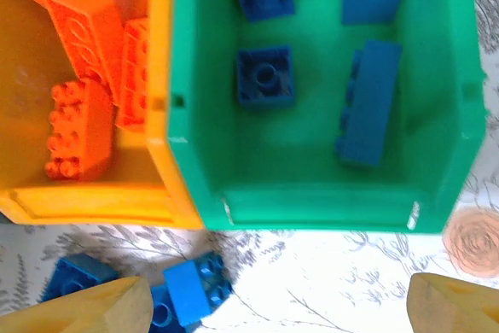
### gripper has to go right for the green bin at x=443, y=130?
Yes.

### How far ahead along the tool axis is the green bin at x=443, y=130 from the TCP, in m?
0.055 m.

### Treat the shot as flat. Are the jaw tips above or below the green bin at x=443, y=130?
Below.

